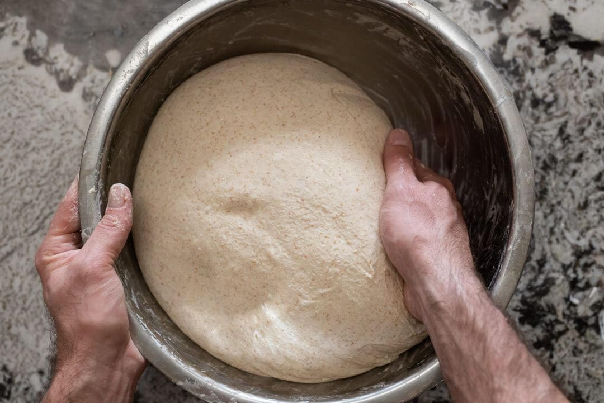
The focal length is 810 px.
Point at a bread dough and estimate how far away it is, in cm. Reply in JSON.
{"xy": [271, 219], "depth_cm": 82.1}
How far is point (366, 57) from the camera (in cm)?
91.3
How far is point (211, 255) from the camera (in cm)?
82.6
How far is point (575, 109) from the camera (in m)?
0.922
